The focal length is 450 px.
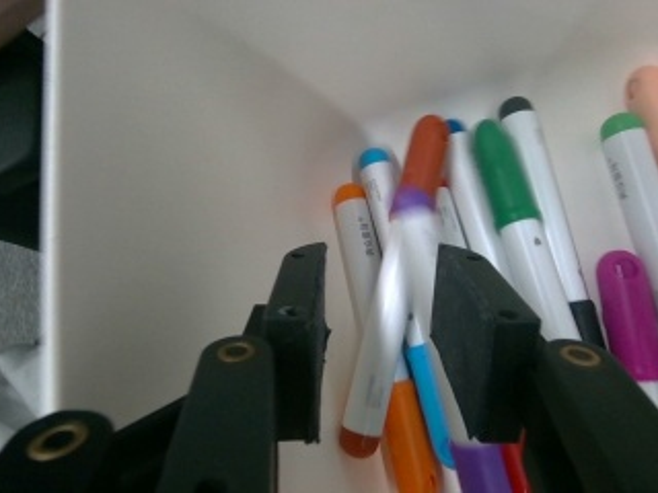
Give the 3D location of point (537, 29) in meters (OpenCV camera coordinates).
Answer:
(0.076, -0.079, 0.160)

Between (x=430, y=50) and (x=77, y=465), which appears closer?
(x=77, y=465)

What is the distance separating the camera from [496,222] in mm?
175

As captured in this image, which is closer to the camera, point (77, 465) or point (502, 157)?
point (77, 465)

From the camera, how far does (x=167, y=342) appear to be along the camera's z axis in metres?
0.079

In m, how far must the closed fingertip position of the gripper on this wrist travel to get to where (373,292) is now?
0.074

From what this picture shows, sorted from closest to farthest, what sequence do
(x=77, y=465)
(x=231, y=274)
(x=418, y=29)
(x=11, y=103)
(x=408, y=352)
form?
(x=77, y=465)
(x=231, y=274)
(x=418, y=29)
(x=408, y=352)
(x=11, y=103)

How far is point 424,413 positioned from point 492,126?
11.8cm

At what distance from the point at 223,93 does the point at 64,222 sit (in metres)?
0.070

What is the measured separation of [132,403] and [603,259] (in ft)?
0.538

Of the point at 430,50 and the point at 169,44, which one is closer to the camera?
the point at 169,44

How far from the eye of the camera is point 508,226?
17.1 centimetres

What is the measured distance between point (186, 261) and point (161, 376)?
0.034m

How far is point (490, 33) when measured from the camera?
159 mm

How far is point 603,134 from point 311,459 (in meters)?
0.163

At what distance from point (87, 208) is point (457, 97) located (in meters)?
0.157

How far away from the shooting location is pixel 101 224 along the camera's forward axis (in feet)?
0.266

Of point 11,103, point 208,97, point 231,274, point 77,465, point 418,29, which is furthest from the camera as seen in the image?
point 11,103

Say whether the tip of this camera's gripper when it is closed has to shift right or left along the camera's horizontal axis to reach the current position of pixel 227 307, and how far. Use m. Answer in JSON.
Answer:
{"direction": "left", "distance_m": 0.032}

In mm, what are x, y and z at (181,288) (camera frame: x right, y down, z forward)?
(-32, 9, 99)

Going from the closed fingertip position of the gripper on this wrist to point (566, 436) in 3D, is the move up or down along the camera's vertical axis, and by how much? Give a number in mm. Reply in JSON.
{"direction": "down", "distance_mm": 18}

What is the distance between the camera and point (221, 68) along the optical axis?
5.11 inches

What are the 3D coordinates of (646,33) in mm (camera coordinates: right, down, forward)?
(118, -79, 162)

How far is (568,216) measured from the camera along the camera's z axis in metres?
0.178

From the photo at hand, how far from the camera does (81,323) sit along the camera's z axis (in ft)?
0.239

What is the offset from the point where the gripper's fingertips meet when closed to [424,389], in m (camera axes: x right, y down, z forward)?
(0.025, 0.047, 0.055)

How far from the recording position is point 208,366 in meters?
0.065
